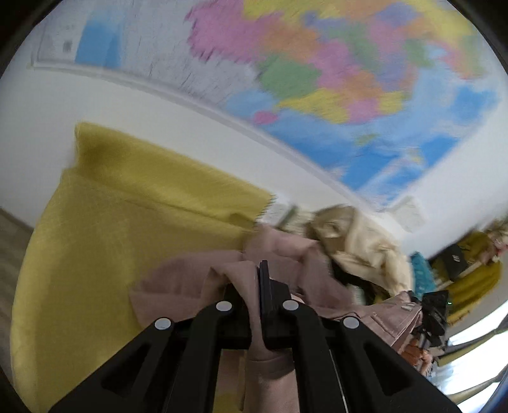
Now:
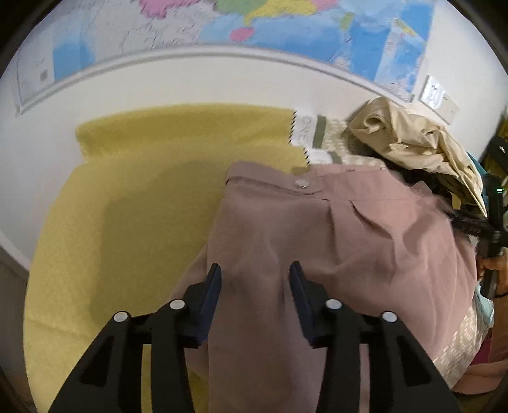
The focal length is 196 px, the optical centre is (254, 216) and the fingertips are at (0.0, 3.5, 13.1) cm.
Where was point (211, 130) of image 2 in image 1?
[195, 189]
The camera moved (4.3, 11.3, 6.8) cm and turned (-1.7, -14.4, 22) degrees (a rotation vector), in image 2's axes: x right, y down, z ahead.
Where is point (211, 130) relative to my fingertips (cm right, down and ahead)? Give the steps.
In image 1: (195, 189)
Lens distortion: too large to triangulate
Depth ~ 30.7 cm
Right of the camera ~ -7.5 cm
Down from the camera ~ -14.8 cm
From the fingertips = (right, down, depth) - fingertips = (-7.5, -14.8, 30.7) - (0.0, 3.5, 13.1) = (-7.5, -18.3, 17.6) cm
If I closed now, would that point be between the fingertips? no
